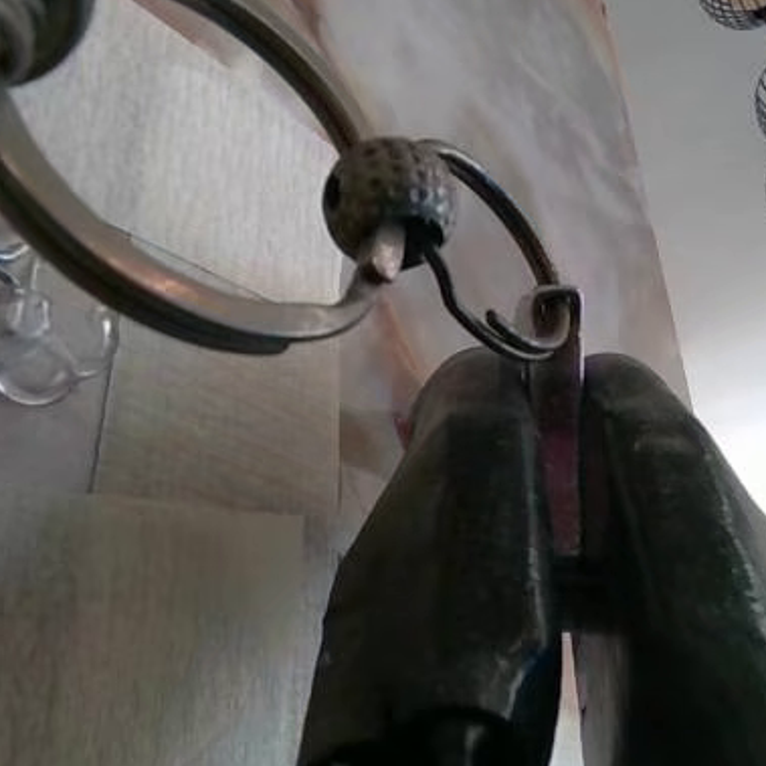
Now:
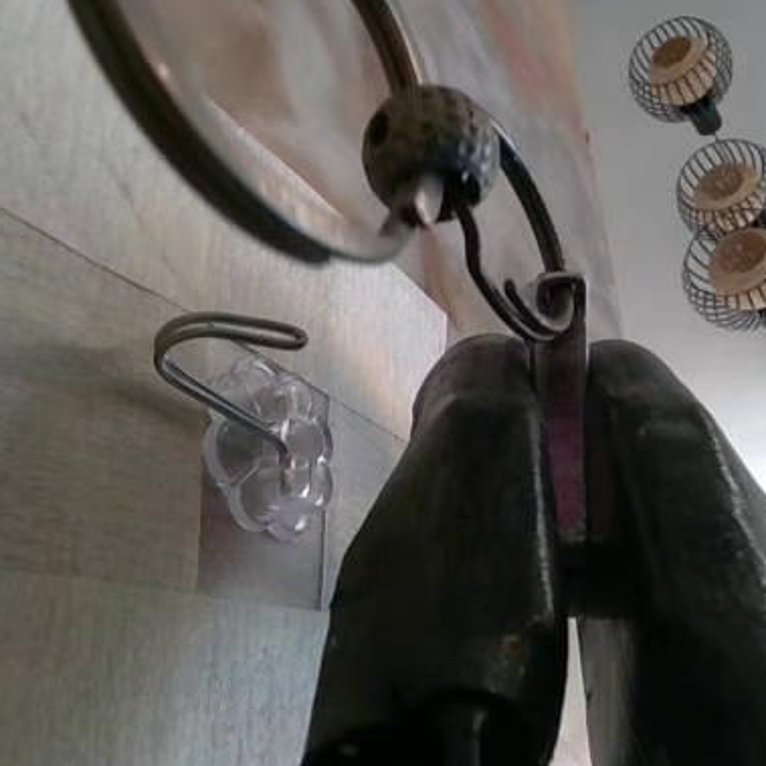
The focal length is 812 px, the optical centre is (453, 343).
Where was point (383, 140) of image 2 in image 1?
on the gripper
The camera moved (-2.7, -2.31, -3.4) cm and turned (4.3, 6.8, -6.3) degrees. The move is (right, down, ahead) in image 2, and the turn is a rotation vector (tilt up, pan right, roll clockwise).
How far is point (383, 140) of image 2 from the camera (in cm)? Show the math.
Match in image 1: it moves with the camera, so can't triangulate
Depth by eye: about 8.7 cm
